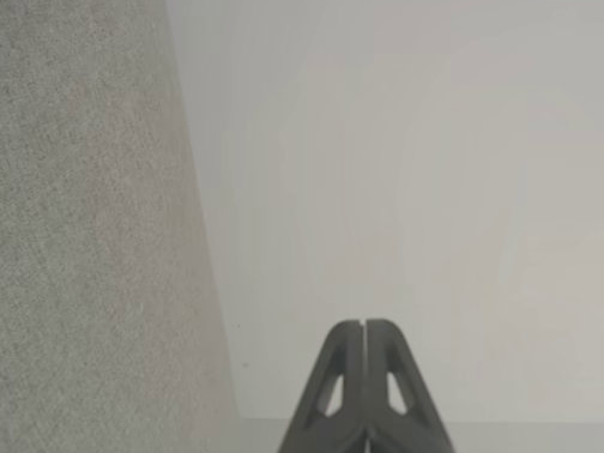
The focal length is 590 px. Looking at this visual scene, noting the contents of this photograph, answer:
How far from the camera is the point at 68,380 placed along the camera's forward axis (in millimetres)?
249

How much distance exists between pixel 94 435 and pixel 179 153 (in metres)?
0.17

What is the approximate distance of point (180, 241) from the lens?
373 millimetres

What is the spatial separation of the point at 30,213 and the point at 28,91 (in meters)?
0.04

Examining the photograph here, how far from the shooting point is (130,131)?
0.30 m

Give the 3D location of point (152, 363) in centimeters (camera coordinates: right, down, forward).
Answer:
(-7.9, 7.4, 32.8)

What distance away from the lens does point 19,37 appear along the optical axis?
0.722 ft

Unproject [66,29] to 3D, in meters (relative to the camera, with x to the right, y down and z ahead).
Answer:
(-0.093, -0.079, 0.249)

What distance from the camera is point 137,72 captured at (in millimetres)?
313

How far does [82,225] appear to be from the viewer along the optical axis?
0.26m

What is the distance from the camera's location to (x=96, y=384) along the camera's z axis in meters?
0.27

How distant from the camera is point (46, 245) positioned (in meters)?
0.23

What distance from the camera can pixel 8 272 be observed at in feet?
0.70

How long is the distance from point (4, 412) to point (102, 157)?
0.377ft

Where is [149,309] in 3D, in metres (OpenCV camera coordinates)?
(-0.079, 0.043, 0.322)
